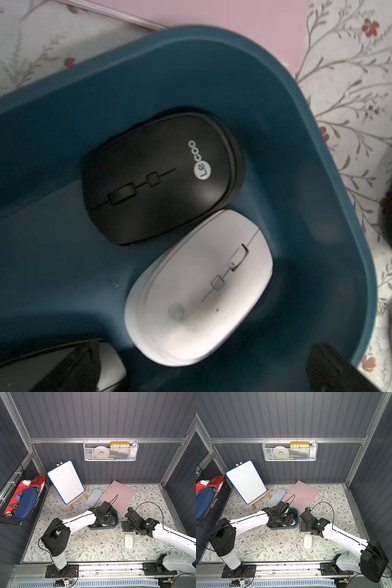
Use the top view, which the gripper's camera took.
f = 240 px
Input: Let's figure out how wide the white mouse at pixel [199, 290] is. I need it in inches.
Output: 2.1 inches
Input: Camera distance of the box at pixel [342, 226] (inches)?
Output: 4.4 inches
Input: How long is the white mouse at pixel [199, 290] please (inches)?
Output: 3.6 inches
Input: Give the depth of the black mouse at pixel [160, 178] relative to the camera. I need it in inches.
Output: 5.2 inches
